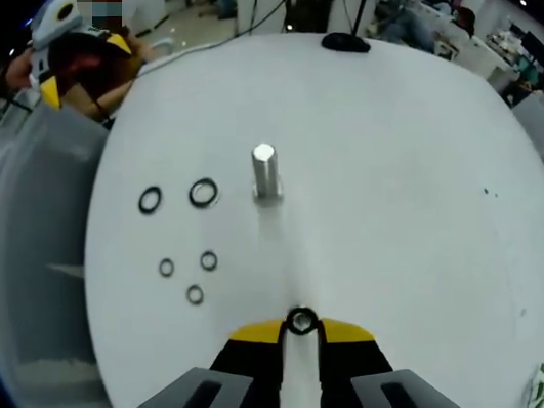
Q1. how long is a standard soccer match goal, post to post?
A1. 7.32 m (8 yards)

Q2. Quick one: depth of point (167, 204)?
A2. 8.7 inches

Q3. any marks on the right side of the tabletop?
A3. Yes, there are a few small dark specks on the white surface.

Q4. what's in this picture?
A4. A wrist or gripper camera view of a white table with an upright metal bolt or pin, several small rings to its left, and black and yellow gripper fingers at the bottom holding another ring.

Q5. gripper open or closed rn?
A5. Nearly closed, around a ring

